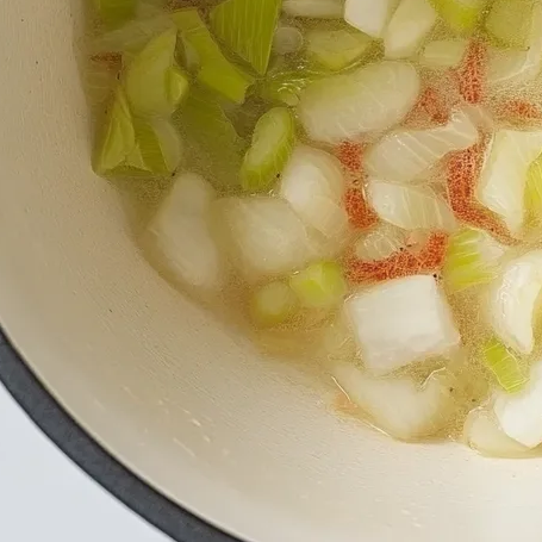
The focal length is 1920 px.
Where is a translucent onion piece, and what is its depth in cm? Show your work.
Pixel: (400, 323)
Edges: (350, 326), (454, 317)
Span in the image = sqrt((454 - 350)^2 + (326 - 317)^2) = 104 px
True span ≈ 1.9 cm
Distance from the camera = focal length * true span / span in the image = 1920 * 1.9 / 104 = 35.1 cm
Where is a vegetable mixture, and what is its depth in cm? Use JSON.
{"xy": [523, 12], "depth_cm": 35.8}
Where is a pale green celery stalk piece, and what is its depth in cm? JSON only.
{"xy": [253, 13], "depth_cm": 34.8}
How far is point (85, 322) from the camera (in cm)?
31.9
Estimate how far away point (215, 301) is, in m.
0.35
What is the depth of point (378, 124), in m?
0.35
